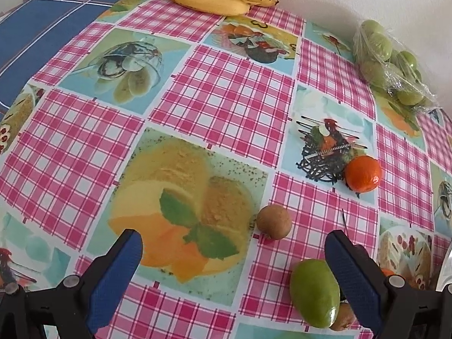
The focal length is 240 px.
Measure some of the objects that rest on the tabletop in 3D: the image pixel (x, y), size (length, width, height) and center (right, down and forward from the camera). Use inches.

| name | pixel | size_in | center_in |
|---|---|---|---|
| brown round fruit | [274, 221] | [0.9, 0.9, 0.9] | [1.3, 1.6, 6.8] |
| orange tangerine | [363, 174] | [1.2, 1.2, 1.3] | [5.1, 0.3, 8.0] |

